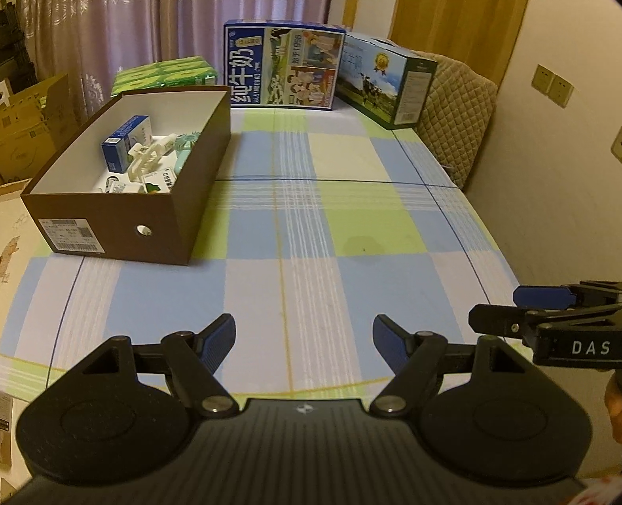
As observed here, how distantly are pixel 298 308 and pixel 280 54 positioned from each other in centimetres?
57.4

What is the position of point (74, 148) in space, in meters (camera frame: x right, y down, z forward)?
(-0.386, -0.167, 0.343)

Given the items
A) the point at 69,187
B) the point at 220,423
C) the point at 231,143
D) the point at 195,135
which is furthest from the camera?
the point at 231,143

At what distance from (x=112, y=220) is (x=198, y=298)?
0.461 feet

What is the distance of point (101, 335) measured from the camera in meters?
0.271

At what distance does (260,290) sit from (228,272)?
48 millimetres

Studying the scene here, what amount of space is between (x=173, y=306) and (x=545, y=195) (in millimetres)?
1050

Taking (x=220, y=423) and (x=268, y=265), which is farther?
(x=268, y=265)

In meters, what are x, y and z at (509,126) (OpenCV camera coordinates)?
(0.731, -0.458, 0.829)

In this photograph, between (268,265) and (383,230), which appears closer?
(268,265)

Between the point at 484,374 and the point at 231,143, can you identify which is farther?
the point at 231,143

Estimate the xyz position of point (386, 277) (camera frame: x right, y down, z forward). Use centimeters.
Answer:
(10.2, 3.4, 38.9)

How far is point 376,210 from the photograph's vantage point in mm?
478

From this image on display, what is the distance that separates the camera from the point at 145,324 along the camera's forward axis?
0.294 meters

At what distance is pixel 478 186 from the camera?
1.049m

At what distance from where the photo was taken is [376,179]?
21.12 inches

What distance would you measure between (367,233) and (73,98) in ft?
6.355

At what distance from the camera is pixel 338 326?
33.2 centimetres

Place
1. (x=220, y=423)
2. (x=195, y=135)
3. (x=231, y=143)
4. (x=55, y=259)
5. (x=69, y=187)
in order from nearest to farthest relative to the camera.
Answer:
(x=220, y=423)
(x=55, y=259)
(x=69, y=187)
(x=195, y=135)
(x=231, y=143)

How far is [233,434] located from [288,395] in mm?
249

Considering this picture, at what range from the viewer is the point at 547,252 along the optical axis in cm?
74.5

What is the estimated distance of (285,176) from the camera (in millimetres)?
503

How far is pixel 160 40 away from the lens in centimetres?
110.9
